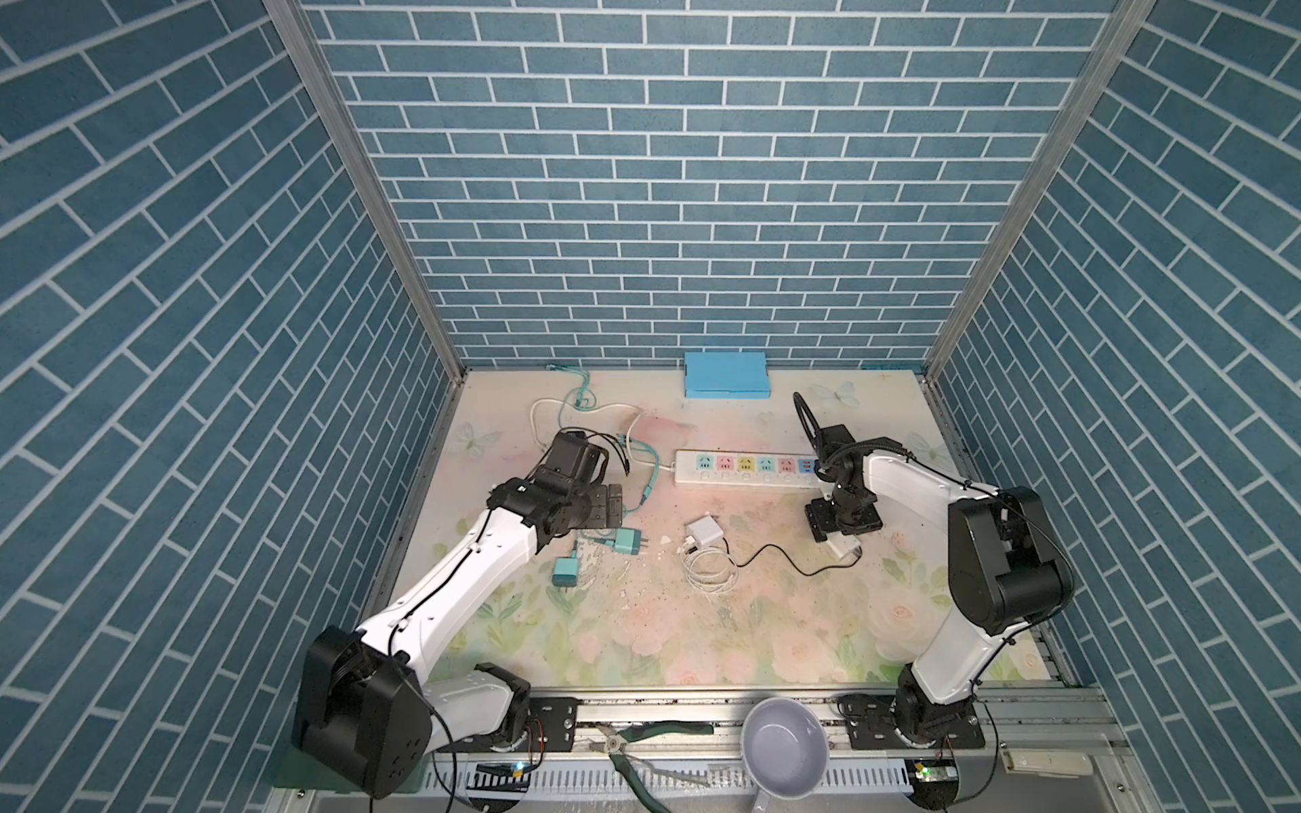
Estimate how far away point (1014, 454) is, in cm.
98.6
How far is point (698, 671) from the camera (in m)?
0.807
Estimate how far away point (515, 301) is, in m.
1.121
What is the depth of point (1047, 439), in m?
0.901
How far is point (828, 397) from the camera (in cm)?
119.6
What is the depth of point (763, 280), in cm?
108.5
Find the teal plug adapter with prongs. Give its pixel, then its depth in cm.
(629, 540), 92.3 cm
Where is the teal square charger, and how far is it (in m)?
(565, 570), 0.886 m
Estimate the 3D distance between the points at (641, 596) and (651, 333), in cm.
60.6
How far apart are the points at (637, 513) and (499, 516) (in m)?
0.463
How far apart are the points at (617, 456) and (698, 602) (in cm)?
35.5
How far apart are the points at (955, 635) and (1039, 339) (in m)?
0.627
